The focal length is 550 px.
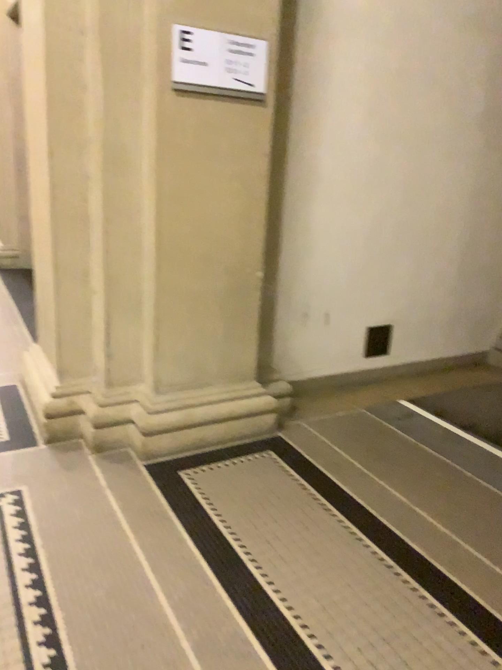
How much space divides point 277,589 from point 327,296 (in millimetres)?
1767

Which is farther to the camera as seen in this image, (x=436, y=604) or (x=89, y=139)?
(x=89, y=139)

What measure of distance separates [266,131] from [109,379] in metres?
1.35

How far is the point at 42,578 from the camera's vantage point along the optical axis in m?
1.77

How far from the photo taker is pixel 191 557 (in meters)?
1.92

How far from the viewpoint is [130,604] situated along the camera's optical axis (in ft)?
5.55

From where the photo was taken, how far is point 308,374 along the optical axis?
328 centimetres

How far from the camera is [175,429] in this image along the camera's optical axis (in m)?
2.55

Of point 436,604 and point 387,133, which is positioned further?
point 387,133

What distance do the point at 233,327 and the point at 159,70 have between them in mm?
1144

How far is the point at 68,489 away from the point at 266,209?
1.48 m

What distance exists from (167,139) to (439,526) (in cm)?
192

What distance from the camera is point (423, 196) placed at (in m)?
3.32

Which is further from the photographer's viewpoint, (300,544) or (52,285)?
(52,285)

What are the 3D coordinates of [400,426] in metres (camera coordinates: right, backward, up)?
(0.83, -3.06, -0.55)

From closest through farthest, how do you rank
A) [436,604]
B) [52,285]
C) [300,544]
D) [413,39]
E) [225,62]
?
1. [436,604]
2. [300,544]
3. [225,62]
4. [52,285]
5. [413,39]

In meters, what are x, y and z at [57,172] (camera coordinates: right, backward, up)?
(-0.84, -2.41, 0.68)

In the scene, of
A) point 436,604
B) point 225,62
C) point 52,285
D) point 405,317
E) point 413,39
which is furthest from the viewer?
point 405,317

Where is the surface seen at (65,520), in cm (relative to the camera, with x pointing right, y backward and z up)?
(-69, -206, -72)

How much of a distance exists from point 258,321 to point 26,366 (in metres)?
1.56

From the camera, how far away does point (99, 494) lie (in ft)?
7.34

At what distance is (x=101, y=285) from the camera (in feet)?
8.26

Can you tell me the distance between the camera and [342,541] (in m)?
2.05
